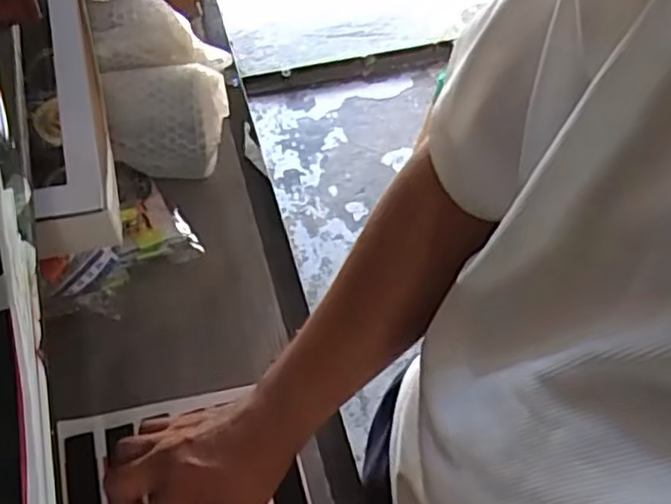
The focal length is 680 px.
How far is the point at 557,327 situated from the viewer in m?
0.352

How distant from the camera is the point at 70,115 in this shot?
53.7 centimetres

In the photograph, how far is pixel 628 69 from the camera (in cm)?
28.3

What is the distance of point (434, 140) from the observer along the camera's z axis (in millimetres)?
426

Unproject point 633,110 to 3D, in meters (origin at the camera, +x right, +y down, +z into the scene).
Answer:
(0.112, -0.055, 0.289)

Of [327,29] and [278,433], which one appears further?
[327,29]

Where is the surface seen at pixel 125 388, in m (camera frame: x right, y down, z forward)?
(-0.197, 0.127, 0.611)

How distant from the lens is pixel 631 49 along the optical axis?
0.279 metres

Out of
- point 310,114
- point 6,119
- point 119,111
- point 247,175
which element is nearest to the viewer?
point 6,119

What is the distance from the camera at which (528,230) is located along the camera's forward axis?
1.132ft

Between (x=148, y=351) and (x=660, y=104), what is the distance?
0.487 m

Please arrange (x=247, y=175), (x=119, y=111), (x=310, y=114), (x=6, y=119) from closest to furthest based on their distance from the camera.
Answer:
(x=6, y=119)
(x=119, y=111)
(x=247, y=175)
(x=310, y=114)

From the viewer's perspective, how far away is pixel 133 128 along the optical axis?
0.636m

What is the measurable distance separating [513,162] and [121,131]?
0.388 m

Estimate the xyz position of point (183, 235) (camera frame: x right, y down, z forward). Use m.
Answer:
(-0.155, -0.017, 0.670)

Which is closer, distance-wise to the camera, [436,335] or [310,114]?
[436,335]

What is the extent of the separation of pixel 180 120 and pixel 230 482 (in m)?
0.342

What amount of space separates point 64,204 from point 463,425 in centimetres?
32.2

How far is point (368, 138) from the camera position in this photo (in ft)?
5.705

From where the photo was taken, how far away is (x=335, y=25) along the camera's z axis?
1.865m

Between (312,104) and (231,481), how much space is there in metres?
1.371

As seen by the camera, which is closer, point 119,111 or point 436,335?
point 436,335

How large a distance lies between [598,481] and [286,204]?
4.442ft
